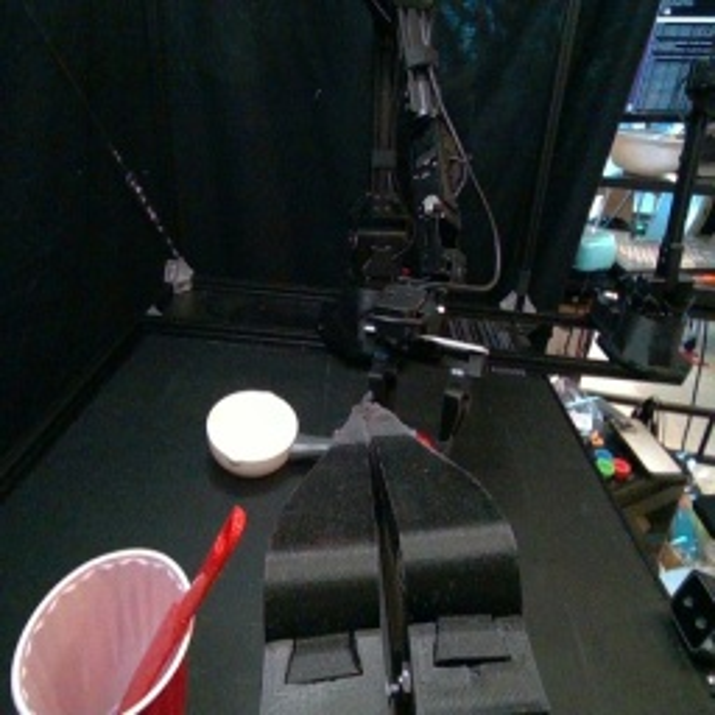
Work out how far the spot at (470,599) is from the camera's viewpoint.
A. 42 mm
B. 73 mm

B

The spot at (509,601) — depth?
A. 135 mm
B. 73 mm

B

